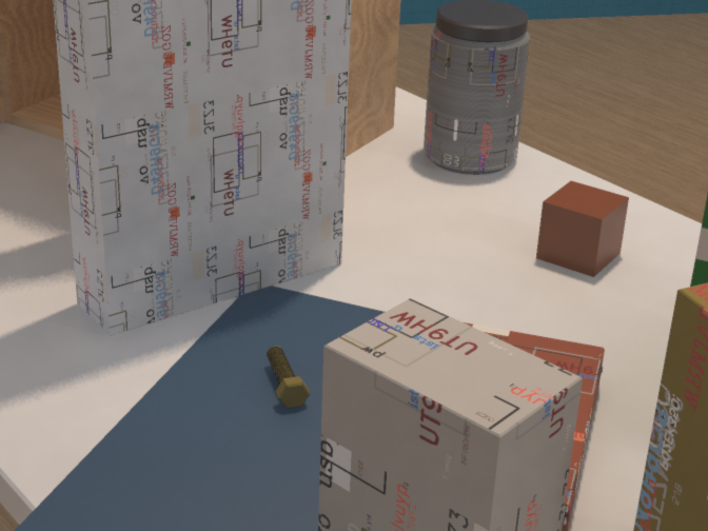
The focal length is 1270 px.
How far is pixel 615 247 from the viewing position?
40.30 inches

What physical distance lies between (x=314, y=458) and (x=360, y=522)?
0.172m

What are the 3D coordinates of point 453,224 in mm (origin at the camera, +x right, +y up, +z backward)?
(84, 34, -1073)

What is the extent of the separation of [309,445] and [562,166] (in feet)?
1.631

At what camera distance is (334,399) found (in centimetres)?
59.3

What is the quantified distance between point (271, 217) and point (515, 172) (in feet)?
1.044

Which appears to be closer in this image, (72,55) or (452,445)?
(452,445)

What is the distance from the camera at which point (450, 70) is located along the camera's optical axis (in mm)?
1121

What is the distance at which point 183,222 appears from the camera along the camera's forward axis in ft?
2.936

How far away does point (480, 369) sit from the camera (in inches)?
22.51

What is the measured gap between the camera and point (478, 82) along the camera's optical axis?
111.6 cm

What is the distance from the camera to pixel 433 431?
55.4 cm

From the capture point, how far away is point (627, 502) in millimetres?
758

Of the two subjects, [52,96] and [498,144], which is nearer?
[498,144]

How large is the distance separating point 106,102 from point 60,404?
0.199m

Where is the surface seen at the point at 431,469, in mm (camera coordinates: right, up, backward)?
(34, -91, -564)

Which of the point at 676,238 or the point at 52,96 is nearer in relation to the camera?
the point at 676,238
